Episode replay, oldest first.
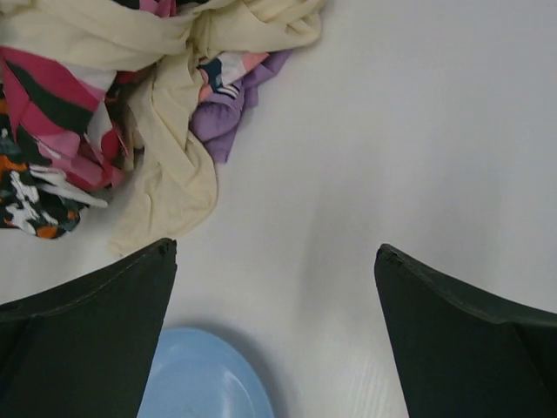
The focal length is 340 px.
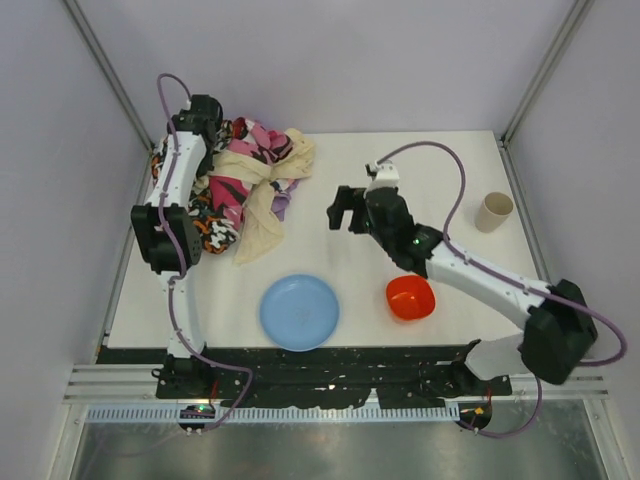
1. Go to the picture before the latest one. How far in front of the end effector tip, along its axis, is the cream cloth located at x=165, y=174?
~217 mm.
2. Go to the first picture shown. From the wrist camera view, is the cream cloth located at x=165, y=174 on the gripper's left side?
Yes.
